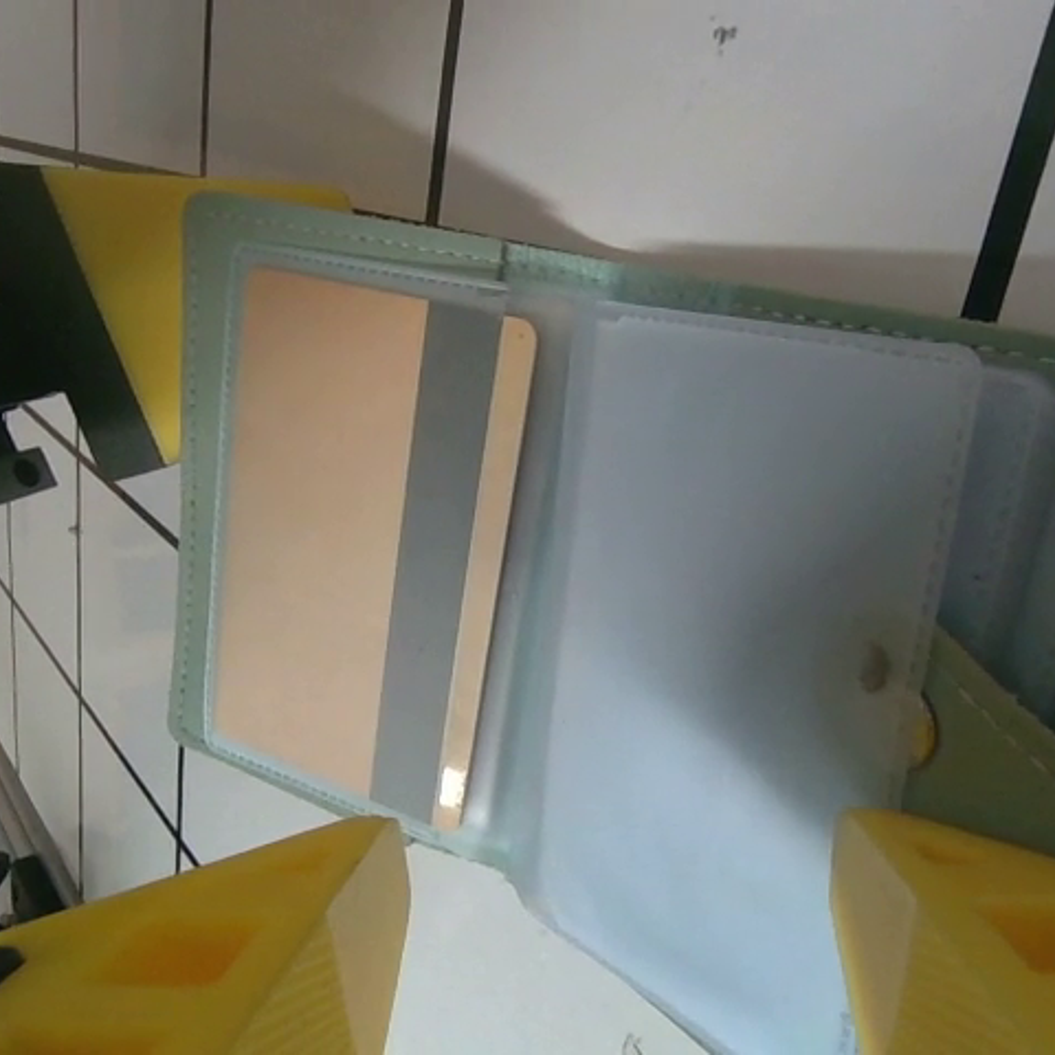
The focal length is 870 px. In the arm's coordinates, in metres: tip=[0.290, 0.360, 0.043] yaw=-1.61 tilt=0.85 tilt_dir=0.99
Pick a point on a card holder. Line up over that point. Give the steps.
Card holder: pixel (733, 662)
Spot straight below the gripper: (738, 801)
Gap right in the image ≈ 0.000 m
Gap up in the image ≈ 0.018 m
Image right, in the arm's axes = (cos(yaw), sin(yaw)) = (cos(-1.61), sin(-1.61)) = (-0.039, -0.999)
Image up, in the arm's axes = (-sin(yaw), cos(yaw)) = (0.999, -0.039)
Move = gap right × image right + gap up × image up = 0.000 × (-0.039, -0.999) + 0.018 × (0.999, -0.039) = (0.018, -0.001) m
Target = tip + move = (0.290, 0.360) + (0.018, -0.001) = (0.308, 0.359) m
Distance to move = √(0.018² + (-0.001)²) = 0.018 m
Already lined up (within 0.02 m)? 0.018 < 0.02, so yes
